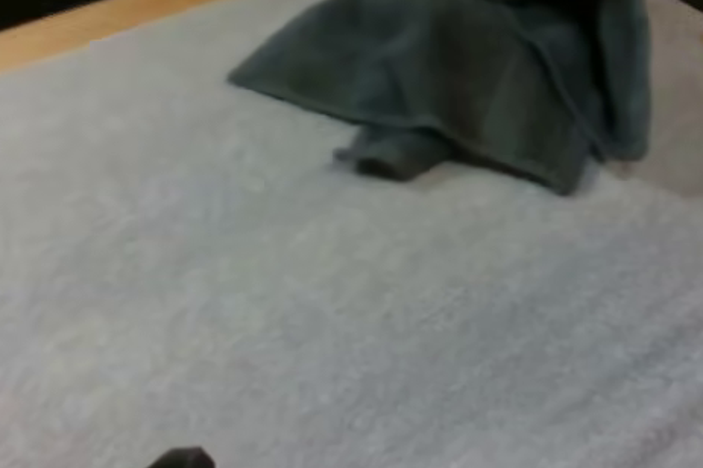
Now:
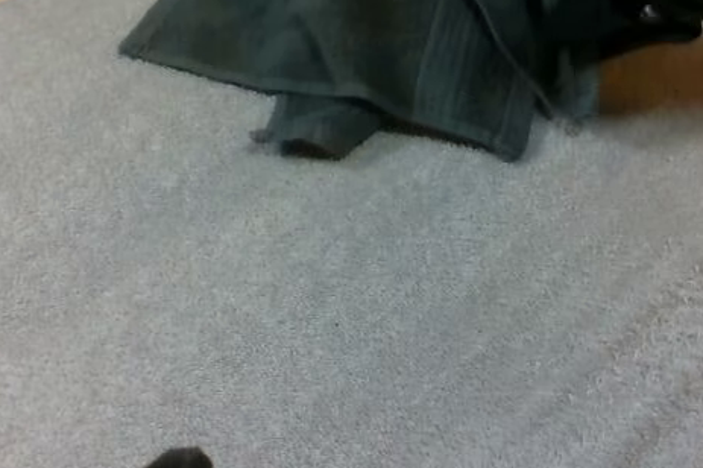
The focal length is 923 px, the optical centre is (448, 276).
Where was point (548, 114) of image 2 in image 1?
[602, 159]
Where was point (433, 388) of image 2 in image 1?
[469, 378]
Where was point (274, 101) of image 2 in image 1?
[357, 129]
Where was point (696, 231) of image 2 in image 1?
out of view
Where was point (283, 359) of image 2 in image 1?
[338, 340]
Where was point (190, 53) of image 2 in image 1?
[287, 86]
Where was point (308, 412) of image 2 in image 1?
[355, 387]
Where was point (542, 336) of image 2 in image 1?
[575, 345]
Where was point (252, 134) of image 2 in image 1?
[334, 152]
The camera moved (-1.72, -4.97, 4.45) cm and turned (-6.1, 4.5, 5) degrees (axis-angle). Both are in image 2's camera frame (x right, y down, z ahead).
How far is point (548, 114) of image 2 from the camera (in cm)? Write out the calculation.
Same point in image 1: (602, 159)
Lens distortion: small
Corrected for the turn = (602, 159) rotated by (6.1, -4.5, -5) degrees = (515, 49)
Disparity in y = 49 - 114 = -65 px
Pixels from centre = 49 - 276 = -227 px
Depth = (focal length * move down - pixels from centre * move ahead) / disparity = (923 * (-4.97) - (-227) * 4.45) / (-65) = (-4587.31 - (-1010.15)) / (-65) = -3577.16 / (-65) = 55.0 cm
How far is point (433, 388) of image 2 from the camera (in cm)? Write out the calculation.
Same point in image 1: (469, 378)
Lens distortion: small
Corrected for the turn = (469, 378) rotated by (6.1, -4.5, -5) degrees = (401, 280)
Disparity in y = 280 - 388 = -108 px
Pixels from centre = 280 - 276 = 4 px
Depth = (focal length * move down - pixels from centre * move ahead) / disparity = (923 * (-4.97) - 4 * 4.45) / (-108) = (-4587.31 - 17.8) / (-108) = -4605.11 / (-108) = 42.6 cm
